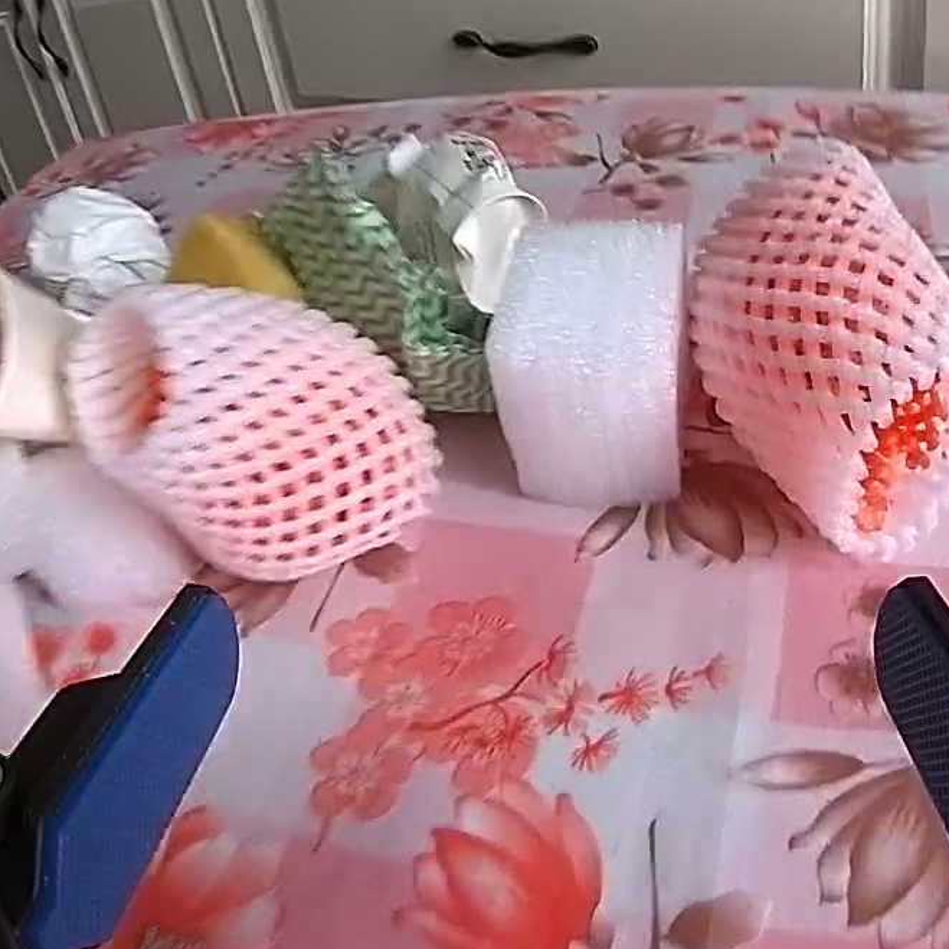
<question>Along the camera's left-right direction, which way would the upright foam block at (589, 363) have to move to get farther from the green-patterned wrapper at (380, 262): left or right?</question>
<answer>Right</answer>
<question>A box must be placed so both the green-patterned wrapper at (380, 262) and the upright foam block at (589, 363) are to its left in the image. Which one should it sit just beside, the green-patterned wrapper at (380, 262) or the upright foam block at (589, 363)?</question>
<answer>The upright foam block</answer>
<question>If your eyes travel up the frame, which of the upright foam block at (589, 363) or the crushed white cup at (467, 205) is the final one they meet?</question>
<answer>The crushed white cup</answer>
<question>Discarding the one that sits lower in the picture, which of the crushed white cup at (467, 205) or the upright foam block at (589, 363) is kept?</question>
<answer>The crushed white cup</answer>
